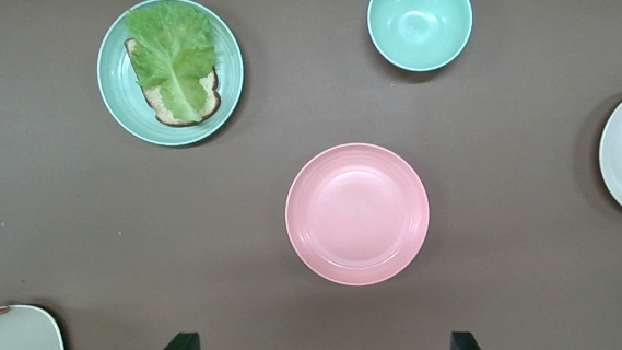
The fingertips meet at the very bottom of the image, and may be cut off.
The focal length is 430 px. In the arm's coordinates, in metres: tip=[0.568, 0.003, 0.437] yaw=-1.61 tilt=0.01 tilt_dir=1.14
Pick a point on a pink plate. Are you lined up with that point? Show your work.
Pink plate: pixel (358, 210)
Going straight down, the gripper lands at: (348, 200)
Error right in the picture: about 0.013 m
Error up in the picture: about -0.016 m
Picture right, in the arm's axes = (cos(yaw), sin(yaw)) = (cos(-1.61), sin(-1.61)) = (-0.039, -0.999)
Picture up, in the arm's axes = (-sin(yaw), cos(yaw)) = (0.999, -0.039)
Move = error right * picture right + error up * picture up = 0.013 * (-0.039, -0.999) + (-0.016) * (0.999, -0.039) = (-0.016, -0.012) m
Target = tip + move = (0.568, 0.003) + (-0.016, -0.012) = (0.552, -0.009) m
Length of the move = sqrt((-0.016)^2 + (-0.012)^2) = 0.02000 m
Lined up (within 0.02 m)? 0.02000 >= 0.02, so no
